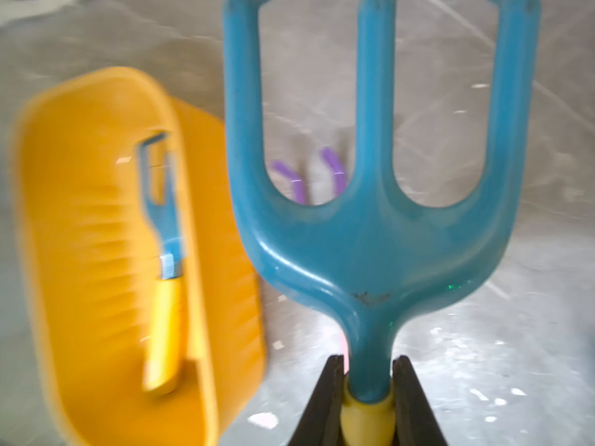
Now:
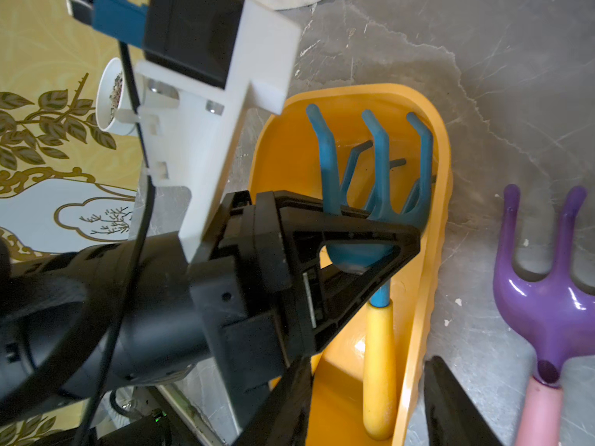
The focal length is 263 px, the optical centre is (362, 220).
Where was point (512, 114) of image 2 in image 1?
[280, 93]
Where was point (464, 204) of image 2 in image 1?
hidden
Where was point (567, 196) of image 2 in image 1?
[335, 156]
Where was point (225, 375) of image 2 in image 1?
moved
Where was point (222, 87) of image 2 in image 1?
out of view
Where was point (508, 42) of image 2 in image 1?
[261, 24]
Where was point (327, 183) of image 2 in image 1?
moved
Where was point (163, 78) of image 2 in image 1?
out of view
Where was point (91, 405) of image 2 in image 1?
moved
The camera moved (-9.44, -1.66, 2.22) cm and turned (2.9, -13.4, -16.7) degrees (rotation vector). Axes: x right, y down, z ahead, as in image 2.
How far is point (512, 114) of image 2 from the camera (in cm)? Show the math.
Match in image 1: (280, 93)
Lens distortion: small, but non-square pixels can throw off triangulation
Depth by eye ~ 18.7 cm
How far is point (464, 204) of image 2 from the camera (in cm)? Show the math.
Match in image 1: hidden, so can't triangulate
Depth by eye ~ 19.8 cm
